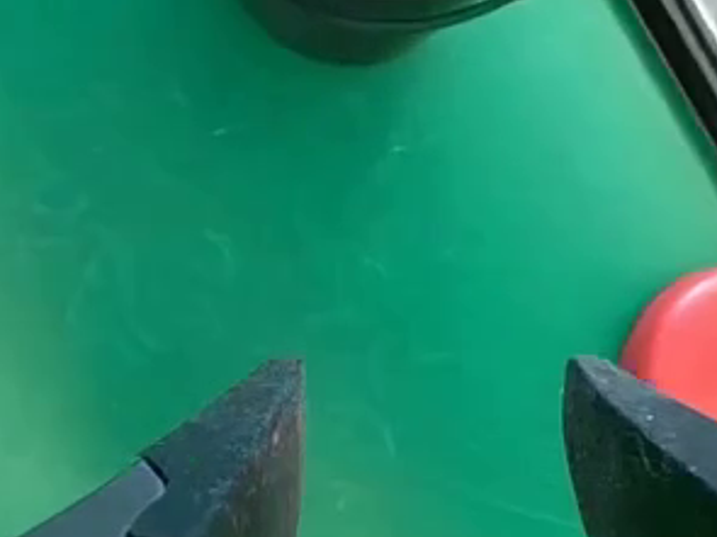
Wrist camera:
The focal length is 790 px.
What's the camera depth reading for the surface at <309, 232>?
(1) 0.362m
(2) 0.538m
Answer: (1) 0.362m
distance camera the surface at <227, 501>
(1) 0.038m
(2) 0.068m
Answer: (2) 0.068m
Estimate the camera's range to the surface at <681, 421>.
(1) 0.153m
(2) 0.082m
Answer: (2) 0.082m
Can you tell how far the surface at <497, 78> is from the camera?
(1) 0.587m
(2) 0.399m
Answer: (2) 0.399m
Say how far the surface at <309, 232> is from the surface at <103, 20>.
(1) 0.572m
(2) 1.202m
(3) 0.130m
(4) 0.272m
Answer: (3) 0.130m
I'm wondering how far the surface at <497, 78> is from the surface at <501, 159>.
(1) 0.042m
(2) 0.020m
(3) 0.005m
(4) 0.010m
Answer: (1) 0.042m
